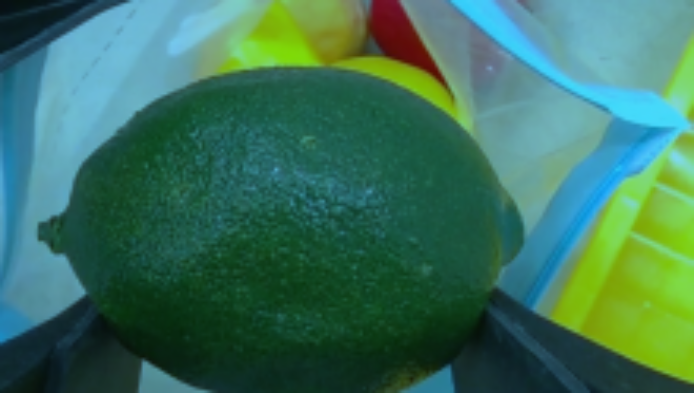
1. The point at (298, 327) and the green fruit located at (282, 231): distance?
15 mm
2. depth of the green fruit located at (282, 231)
94 mm
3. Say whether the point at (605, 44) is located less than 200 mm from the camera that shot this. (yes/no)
no
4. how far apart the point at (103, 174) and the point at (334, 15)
205 mm
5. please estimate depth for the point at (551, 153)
320 mm
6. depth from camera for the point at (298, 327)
95 mm
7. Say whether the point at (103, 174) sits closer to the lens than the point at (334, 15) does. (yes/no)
yes
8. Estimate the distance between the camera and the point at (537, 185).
319 mm
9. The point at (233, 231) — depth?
93 mm
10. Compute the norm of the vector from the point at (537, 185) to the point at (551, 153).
18 mm
